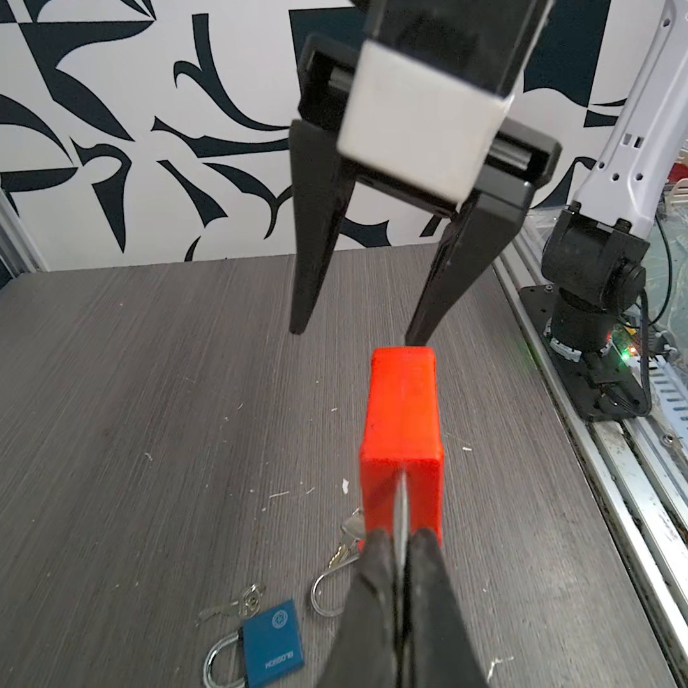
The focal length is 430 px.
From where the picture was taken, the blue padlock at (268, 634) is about 28 cm away.
